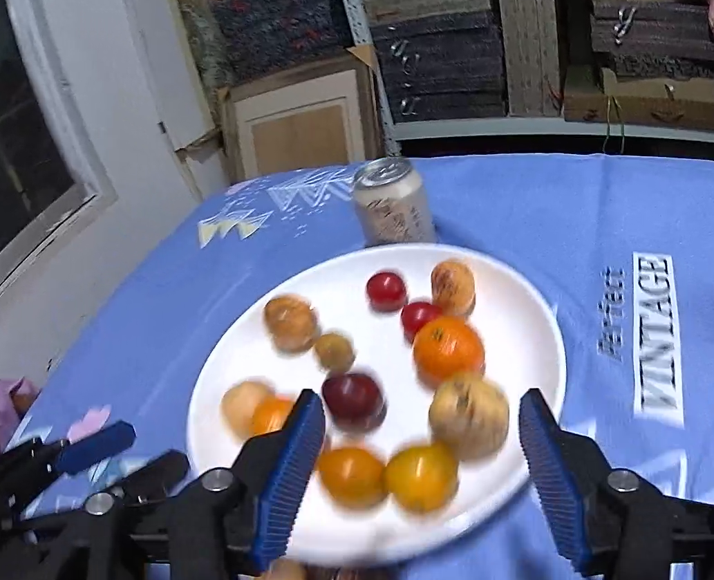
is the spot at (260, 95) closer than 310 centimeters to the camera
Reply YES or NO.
YES
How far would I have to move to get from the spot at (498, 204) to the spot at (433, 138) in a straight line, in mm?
996 millimeters
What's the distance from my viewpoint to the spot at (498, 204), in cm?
41.4 centimeters
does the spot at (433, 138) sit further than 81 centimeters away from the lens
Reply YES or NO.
YES
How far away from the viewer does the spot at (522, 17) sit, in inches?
37.2 inches
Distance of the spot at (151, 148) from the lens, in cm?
132.4 centimeters
